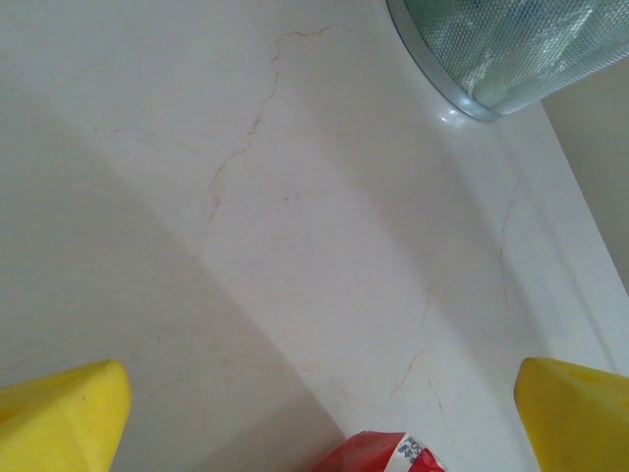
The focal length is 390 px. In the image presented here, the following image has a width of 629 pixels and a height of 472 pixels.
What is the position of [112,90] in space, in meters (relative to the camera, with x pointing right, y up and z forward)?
(-0.098, 0.070, 0.185)

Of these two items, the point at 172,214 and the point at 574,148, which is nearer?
the point at 172,214

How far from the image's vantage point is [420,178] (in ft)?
1.03

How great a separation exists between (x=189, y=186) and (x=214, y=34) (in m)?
0.11

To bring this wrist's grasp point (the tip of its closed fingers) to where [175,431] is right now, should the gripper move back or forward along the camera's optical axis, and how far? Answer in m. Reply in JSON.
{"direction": "forward", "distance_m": 0.062}

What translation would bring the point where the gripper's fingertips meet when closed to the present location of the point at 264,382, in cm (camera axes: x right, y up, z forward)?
(-2.5, -3.5, 9.0)

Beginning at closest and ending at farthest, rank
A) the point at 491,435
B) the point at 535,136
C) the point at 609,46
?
1. the point at 491,435
2. the point at 609,46
3. the point at 535,136

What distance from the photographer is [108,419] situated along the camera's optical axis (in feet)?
0.28

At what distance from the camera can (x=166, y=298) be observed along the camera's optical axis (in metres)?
0.17

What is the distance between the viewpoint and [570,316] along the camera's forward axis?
0.40 metres

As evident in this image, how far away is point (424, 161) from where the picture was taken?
32.5 centimetres

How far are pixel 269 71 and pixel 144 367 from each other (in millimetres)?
191

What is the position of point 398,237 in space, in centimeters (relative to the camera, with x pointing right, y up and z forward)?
(5.9, -0.1, 27.5)

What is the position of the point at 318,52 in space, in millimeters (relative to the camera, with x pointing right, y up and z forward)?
(3, 137, 288)

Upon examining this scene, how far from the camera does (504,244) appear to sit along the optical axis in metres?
0.36

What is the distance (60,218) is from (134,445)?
0.308ft

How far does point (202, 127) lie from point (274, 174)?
0.155 feet

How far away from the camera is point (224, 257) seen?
0.19m

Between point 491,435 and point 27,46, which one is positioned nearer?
point 27,46

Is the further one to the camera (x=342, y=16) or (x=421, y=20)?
(x=421, y=20)

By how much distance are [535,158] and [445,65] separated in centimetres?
19.9

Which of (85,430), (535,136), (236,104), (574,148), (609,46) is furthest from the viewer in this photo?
(574,148)

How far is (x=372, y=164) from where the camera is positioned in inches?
11.16

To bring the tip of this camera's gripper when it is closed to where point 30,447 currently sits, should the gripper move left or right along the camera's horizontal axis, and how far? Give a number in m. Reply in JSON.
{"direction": "left", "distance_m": 0.049}

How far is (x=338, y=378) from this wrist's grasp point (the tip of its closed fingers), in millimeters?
123

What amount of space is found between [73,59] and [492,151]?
380 millimetres

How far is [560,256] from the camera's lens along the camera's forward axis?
0.43 meters
